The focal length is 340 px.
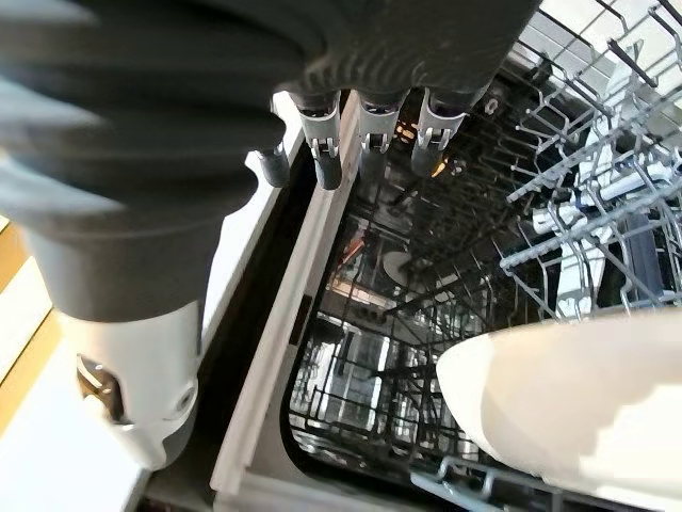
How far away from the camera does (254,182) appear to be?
0.206ft

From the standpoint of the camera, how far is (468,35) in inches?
2.54

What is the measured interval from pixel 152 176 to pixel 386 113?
0.389ft

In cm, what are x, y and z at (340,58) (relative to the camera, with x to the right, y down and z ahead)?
(0.3, -4.0, 6.4)

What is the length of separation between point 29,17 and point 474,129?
520 mm

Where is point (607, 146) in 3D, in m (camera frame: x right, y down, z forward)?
(0.265, -0.117, 0.314)

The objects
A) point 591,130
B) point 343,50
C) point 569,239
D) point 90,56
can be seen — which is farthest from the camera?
point 591,130

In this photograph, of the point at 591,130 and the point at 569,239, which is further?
the point at 591,130

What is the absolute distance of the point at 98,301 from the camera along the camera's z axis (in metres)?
0.056

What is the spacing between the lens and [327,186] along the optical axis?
183 mm

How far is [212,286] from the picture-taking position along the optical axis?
0.179m

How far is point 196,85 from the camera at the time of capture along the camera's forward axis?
4.7cm

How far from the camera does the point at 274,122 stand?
60mm

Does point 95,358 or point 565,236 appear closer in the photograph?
point 95,358

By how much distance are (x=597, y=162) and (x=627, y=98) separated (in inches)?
3.90

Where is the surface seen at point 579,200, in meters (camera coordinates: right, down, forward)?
(0.237, -0.067, 0.314)

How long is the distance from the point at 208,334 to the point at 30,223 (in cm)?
13.7

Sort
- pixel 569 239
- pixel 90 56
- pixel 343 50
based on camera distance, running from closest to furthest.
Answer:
pixel 90 56, pixel 343 50, pixel 569 239

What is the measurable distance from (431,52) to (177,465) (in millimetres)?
196

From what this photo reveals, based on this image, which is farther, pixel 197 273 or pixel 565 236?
pixel 565 236

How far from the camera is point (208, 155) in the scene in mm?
53

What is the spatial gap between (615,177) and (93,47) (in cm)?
38.9

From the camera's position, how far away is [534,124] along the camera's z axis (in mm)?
424
